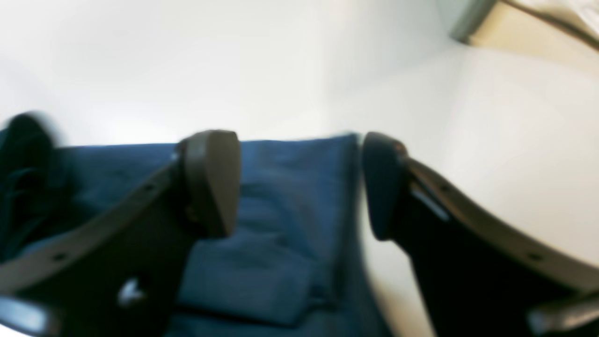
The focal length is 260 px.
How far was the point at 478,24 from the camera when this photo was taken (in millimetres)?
269

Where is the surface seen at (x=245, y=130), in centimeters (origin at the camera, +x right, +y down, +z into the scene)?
(-4.9, -3.5, 23.5)

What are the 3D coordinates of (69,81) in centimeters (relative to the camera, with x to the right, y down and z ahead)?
(-22.1, -8.4, 24.3)

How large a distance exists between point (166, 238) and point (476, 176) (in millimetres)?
257

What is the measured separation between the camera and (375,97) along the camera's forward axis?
0.261 meters

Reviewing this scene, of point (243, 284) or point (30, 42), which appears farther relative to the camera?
point (30, 42)

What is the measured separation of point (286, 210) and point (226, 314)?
3.23 inches

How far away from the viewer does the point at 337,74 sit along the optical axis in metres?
0.269

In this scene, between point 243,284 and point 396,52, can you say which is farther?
point 396,52

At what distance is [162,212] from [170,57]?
0.247m

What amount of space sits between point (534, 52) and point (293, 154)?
0.320 meters

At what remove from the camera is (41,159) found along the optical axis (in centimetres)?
17.8

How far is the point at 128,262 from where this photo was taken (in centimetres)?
6.2

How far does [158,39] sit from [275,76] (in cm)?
13.3

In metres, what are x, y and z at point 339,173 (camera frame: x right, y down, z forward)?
(0.034, 0.004, 0.217)

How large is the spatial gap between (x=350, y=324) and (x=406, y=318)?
1.67 inches

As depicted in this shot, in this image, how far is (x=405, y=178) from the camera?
0.262 feet

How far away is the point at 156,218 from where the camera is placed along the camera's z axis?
0.071 metres

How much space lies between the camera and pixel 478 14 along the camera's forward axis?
26.1cm

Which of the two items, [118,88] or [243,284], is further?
[118,88]

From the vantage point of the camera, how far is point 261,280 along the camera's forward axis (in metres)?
0.185
